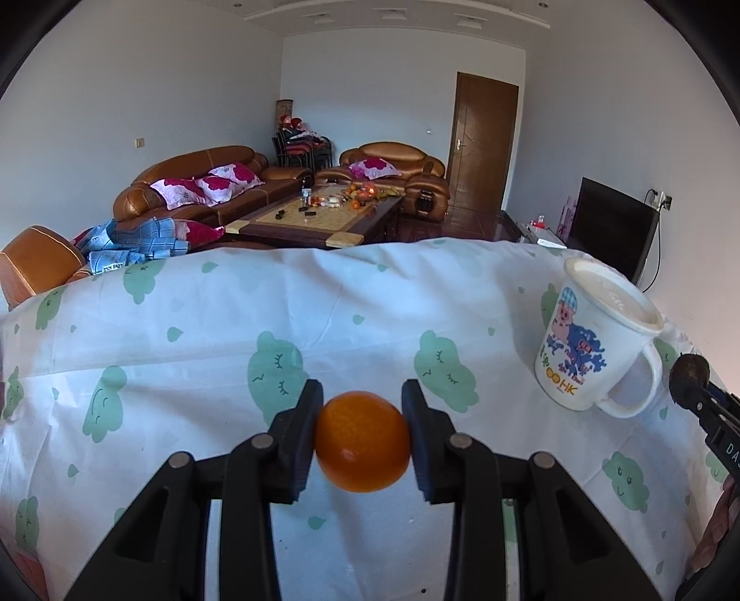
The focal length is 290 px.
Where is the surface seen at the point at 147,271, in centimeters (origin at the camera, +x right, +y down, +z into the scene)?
(-17.9, -3.7, 18.4)

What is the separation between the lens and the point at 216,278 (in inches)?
7.59

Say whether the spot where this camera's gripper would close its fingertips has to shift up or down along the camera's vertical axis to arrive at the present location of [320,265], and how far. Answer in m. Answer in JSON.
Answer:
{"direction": "up", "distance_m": 0.075}

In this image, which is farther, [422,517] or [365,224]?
[365,224]

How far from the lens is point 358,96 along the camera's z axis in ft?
10.223

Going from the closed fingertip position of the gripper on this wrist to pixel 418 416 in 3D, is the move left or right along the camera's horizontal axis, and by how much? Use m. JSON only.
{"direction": "right", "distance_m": 0.020}

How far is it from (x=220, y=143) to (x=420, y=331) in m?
3.584

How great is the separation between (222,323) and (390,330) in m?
0.125

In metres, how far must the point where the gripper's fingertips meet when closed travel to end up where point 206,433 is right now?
0.103

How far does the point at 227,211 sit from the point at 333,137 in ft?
8.247

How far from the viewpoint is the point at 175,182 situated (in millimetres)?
1705

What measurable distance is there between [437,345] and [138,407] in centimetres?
23.0

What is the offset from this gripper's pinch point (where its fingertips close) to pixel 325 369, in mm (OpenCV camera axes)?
(-25, 3, 65)

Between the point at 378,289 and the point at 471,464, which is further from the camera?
the point at 378,289

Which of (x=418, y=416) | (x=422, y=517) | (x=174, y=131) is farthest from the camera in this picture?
(x=174, y=131)

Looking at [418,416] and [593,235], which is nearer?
[418,416]

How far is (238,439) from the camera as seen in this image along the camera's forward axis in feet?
0.476

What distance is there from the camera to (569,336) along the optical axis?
161 millimetres

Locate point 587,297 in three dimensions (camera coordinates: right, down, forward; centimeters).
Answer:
(14.6, -1.2, 14.0)

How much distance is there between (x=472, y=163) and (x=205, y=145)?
11.382ft

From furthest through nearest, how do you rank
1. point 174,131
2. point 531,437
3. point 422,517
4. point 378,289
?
point 174,131 → point 378,289 → point 531,437 → point 422,517

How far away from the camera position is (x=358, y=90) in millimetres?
3057

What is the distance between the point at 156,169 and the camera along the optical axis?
5.670 ft

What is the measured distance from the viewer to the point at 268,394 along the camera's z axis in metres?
0.177

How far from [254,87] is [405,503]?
4.375 metres

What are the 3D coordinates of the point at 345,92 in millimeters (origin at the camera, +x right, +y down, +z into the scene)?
(-240, -3206, 3106)

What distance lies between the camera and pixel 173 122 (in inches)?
72.22
